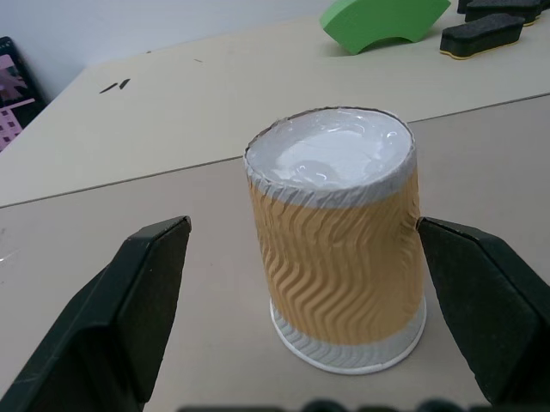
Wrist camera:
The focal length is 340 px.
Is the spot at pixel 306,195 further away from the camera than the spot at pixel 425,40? nope
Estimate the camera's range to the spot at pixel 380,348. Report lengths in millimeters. 132
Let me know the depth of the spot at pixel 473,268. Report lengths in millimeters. 75
